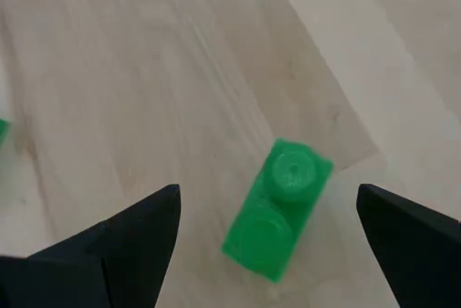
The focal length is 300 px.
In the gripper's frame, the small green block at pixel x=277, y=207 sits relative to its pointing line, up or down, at 0.013 m down.
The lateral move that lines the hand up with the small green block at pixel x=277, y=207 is 0.005 m to the right.
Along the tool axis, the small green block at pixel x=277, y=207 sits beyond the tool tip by 0.014 m.
